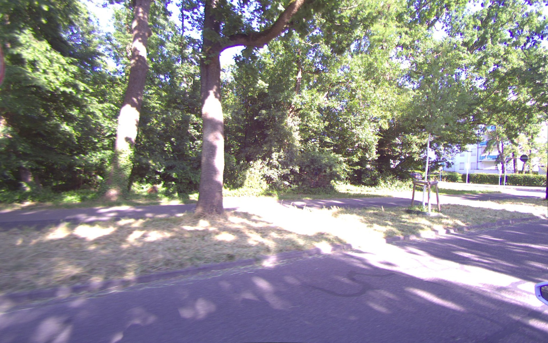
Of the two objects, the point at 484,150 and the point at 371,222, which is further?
the point at 484,150

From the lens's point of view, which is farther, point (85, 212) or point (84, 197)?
point (84, 197)

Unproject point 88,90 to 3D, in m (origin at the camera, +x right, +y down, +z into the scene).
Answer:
(-7.14, -3.06, 10.72)

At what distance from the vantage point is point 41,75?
7.83 metres

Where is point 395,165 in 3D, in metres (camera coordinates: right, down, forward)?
(9.91, -0.69, 23.32)

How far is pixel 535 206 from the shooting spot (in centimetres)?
1199

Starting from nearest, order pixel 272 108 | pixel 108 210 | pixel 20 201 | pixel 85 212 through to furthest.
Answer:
pixel 85 212, pixel 108 210, pixel 20 201, pixel 272 108

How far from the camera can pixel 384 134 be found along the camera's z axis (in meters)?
25.0

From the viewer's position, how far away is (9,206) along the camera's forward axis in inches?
291

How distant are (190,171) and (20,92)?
6528 mm

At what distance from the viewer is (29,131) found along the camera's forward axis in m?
10.6

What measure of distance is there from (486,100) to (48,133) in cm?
2706

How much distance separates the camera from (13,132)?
341 inches

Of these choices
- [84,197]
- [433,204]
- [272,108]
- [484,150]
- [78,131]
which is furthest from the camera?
[484,150]

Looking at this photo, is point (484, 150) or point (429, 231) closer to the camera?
point (429, 231)

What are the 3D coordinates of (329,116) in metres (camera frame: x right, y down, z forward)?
(4.59, -4.72, 24.03)

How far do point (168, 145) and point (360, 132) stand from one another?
10861 mm

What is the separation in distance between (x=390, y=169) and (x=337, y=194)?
11964mm

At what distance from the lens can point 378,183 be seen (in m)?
20.3

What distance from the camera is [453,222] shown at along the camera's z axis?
322 inches

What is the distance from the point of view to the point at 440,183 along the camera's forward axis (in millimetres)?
26817

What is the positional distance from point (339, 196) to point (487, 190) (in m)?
15.5

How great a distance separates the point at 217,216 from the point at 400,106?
758 centimetres
